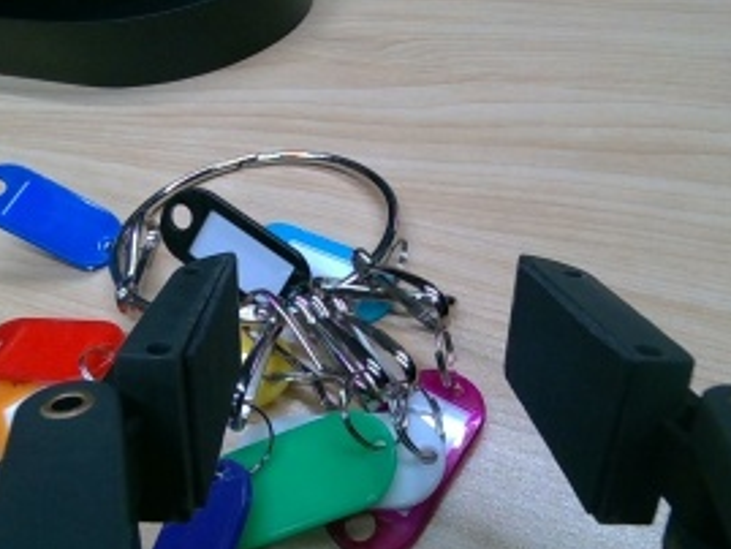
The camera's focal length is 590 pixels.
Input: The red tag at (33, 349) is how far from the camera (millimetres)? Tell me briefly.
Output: Looking through the camera, the red tag at (33, 349) is about 156 mm away.
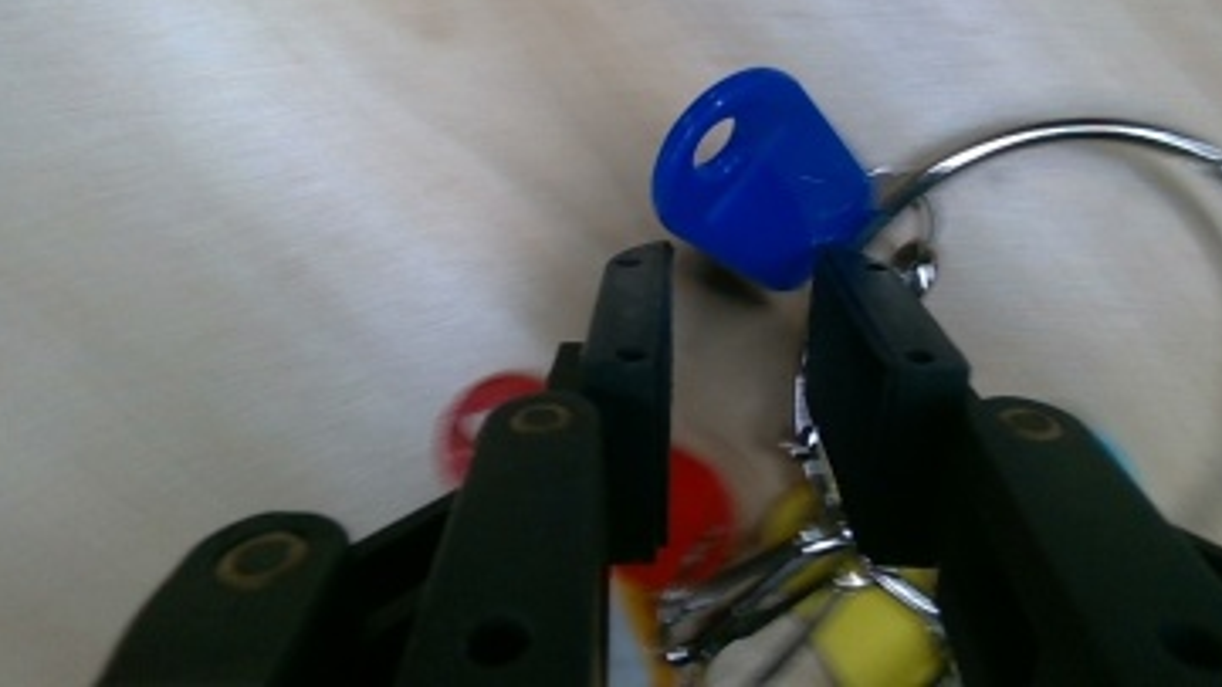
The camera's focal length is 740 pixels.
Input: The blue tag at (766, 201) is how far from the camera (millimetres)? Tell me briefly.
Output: Looking through the camera, the blue tag at (766, 201) is about 91 mm away.
